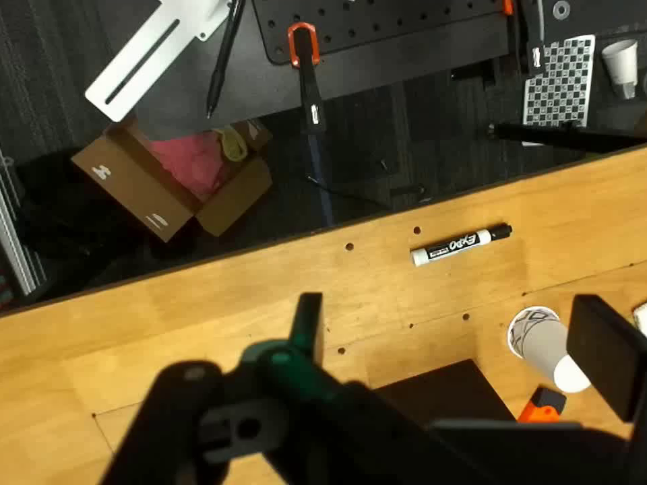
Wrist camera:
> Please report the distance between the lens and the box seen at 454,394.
approximately 568 millimeters
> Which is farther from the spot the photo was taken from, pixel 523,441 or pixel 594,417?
pixel 594,417
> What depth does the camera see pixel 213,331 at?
approximately 586 millimeters
